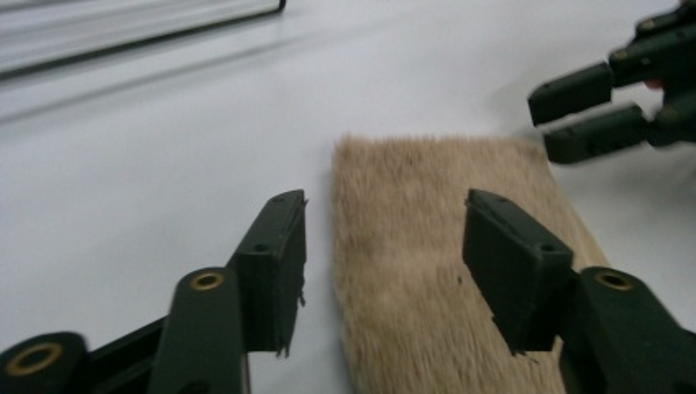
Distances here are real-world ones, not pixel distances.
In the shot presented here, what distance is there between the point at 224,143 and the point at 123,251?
2.62 inches

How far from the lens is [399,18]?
255mm

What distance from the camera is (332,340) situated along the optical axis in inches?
5.65

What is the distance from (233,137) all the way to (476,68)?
0.17 m

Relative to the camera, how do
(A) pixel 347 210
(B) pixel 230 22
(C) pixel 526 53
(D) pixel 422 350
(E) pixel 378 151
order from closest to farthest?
(D) pixel 422 350
(A) pixel 347 210
(E) pixel 378 151
(B) pixel 230 22
(C) pixel 526 53

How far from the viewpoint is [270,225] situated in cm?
7.9

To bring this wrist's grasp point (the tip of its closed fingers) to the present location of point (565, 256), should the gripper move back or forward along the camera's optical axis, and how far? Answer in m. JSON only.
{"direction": "back", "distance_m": 0.044}

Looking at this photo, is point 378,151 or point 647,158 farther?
point 647,158

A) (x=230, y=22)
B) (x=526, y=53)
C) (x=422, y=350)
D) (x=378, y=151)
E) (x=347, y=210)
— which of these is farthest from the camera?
(x=526, y=53)

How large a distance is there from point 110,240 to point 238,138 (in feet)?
0.24

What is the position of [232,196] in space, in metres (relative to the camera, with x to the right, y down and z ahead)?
(-0.054, -0.001, 0.165)

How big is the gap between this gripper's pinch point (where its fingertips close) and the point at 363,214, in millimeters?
56

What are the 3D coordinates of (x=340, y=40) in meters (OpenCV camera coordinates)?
(-0.005, -0.103, 0.232)

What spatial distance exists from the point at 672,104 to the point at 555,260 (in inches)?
6.27

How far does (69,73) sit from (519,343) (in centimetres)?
22.8

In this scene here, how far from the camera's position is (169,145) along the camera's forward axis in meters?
0.17

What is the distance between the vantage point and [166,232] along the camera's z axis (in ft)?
0.50

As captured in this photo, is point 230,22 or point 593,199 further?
point 230,22

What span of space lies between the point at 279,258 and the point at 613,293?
0.06 meters

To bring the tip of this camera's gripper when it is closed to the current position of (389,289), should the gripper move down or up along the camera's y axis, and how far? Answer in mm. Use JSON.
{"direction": "down", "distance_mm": 32}

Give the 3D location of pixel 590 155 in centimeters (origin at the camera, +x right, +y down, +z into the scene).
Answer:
(12.1, -2.1, 17.7)

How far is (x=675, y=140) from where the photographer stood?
0.549 feet

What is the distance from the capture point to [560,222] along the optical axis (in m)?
0.18

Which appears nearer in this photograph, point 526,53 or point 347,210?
point 347,210

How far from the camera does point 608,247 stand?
185 mm

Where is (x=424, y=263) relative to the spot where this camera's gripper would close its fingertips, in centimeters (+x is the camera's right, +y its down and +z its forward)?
(2.5, 2.2, 4.7)

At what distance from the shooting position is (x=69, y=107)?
6.75 inches
